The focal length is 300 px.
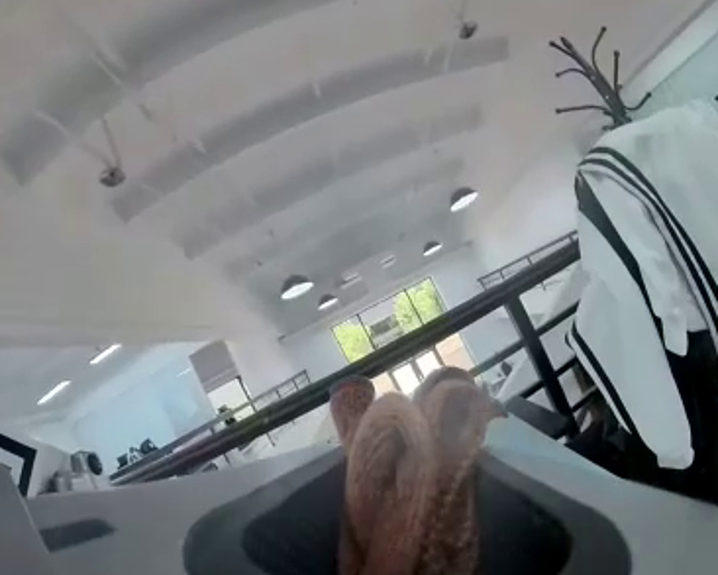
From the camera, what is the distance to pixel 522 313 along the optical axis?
38.28 inches

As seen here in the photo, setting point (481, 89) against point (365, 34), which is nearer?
point (365, 34)

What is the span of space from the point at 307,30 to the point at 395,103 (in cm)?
161.6

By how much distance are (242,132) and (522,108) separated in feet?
12.731

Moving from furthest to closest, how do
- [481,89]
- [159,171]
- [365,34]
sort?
1. [481,89]
2. [159,171]
3. [365,34]

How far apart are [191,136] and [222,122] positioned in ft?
1.199

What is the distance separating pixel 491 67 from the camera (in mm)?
3454

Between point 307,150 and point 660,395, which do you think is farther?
point 307,150

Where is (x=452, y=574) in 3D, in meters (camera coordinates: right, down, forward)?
(0.026, 0.091, 0.068)

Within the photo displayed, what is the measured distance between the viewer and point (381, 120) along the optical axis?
3.822 metres

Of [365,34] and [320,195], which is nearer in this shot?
[365,34]

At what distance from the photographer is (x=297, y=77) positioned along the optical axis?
282.4 centimetres

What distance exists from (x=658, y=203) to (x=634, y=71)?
3814mm

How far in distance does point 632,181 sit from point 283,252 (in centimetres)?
560.0

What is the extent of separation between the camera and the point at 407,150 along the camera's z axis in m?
4.571

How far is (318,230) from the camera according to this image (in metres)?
5.476

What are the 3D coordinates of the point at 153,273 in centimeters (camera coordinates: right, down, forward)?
(-324.7, -23.4, 435.2)

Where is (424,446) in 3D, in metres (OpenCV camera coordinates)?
(0.020, 0.050, 0.084)

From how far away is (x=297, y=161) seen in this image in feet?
12.924

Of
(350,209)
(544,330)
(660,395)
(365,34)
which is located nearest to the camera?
(660,395)

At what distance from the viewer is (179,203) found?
362.0cm

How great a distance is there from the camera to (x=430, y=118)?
4099 millimetres

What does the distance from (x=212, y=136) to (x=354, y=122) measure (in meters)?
1.752
